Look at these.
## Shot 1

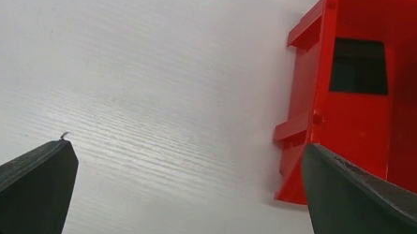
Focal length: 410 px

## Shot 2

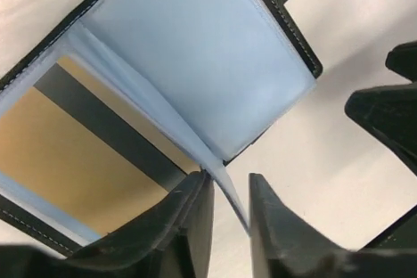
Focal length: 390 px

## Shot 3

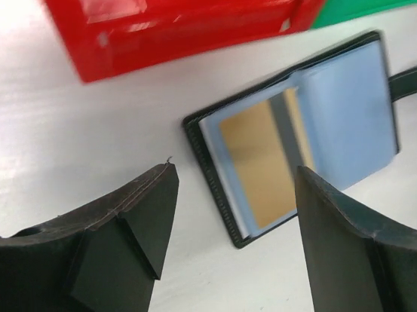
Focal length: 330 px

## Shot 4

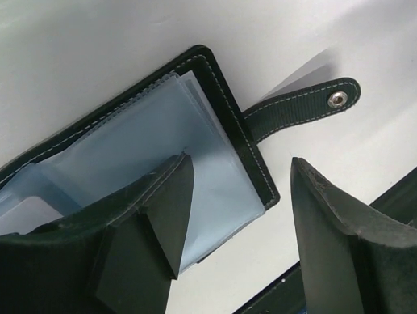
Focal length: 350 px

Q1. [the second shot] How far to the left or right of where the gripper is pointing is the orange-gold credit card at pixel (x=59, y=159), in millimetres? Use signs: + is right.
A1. -72

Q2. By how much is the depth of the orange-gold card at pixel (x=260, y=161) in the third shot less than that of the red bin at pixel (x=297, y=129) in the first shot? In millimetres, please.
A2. 82

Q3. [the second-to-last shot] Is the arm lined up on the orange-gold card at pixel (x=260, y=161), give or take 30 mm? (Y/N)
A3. N

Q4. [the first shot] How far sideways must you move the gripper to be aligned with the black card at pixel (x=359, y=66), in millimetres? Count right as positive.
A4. +150

